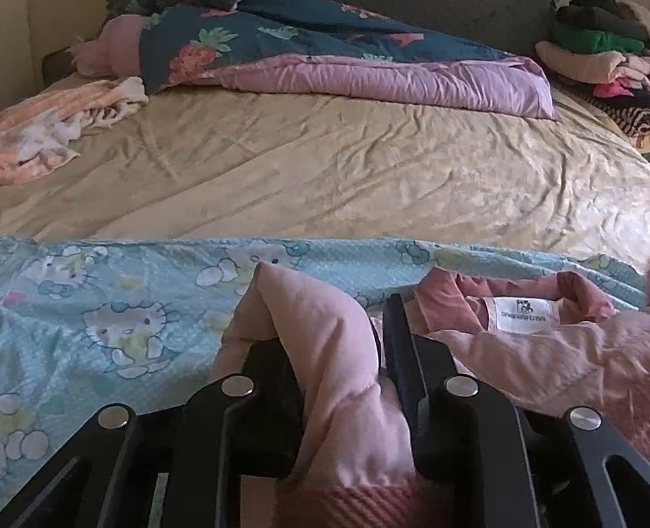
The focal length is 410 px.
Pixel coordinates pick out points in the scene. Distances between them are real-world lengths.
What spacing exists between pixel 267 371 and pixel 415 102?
3.422 feet

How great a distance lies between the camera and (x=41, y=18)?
1612mm

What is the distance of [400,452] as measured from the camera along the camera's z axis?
0.238ft

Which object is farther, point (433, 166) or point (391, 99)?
point (391, 99)

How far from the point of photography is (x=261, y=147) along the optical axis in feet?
2.37

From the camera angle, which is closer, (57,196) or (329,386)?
(329,386)

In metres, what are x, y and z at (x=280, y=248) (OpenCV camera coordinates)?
(-0.051, -0.017, 0.467)

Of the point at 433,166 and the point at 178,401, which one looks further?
the point at 433,166

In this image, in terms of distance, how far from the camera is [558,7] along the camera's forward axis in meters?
1.40

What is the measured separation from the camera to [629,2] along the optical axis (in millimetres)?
1204

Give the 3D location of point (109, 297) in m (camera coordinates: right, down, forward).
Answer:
(-0.231, 0.042, 0.394)

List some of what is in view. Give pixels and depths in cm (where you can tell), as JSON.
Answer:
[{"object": "white label", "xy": [522, 315], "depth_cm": 37.8}, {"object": "beige bed", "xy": [347, 167], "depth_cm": 67.9}, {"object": "pink quilted jacket", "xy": [598, 366]}, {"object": "light blue cartoon-print sheet", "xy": [82, 313], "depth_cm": 37.4}, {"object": "peach garment", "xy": [43, 128], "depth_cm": 68.1}]

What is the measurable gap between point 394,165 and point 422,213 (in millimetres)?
153

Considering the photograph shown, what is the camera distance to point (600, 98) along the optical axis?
121.5cm

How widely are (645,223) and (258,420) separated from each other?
0.80 m

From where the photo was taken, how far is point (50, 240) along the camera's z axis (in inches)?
18.44

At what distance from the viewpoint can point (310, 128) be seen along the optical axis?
80.9cm

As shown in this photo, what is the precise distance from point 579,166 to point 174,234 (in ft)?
2.70
